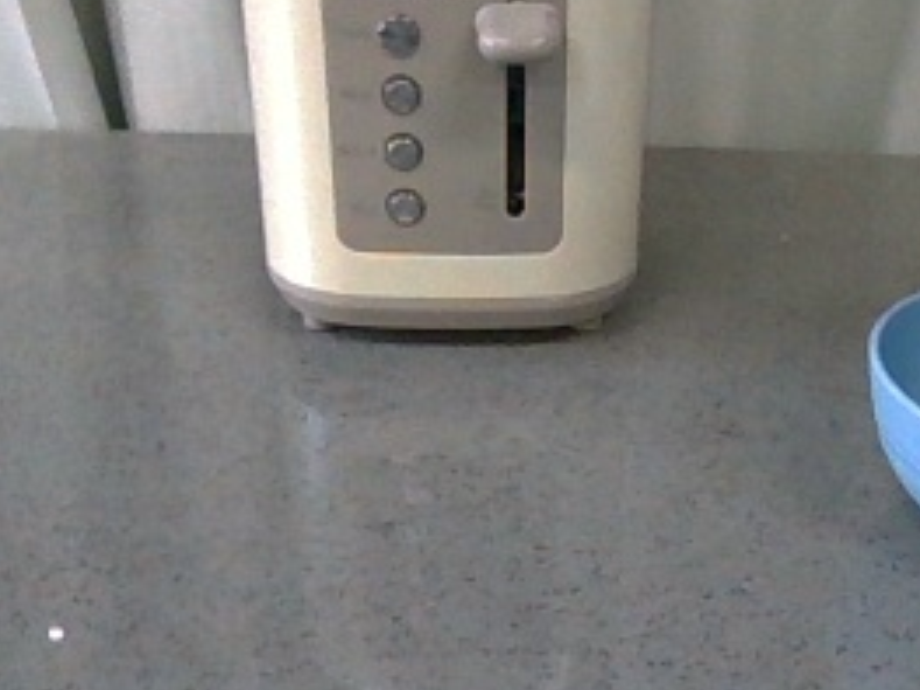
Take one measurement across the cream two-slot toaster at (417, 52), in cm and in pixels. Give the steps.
Real size ~ 14.2 cm
Endpoints: (250, 52), (648, 52)
Apparent size = 648 - 250 = 398 px
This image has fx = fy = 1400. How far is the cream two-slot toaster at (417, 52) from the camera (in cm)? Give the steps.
Depth = focal length * real size / apparent size = 1400 * 14.2 / 398 = 49.9 cm
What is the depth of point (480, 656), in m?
0.396
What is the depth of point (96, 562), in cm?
42.9
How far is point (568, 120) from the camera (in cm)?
50.0
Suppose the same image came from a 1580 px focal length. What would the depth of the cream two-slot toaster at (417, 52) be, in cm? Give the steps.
Depth = focal length * real size / apparent size = 1580 * 14.2 / 398 = 56.4 cm
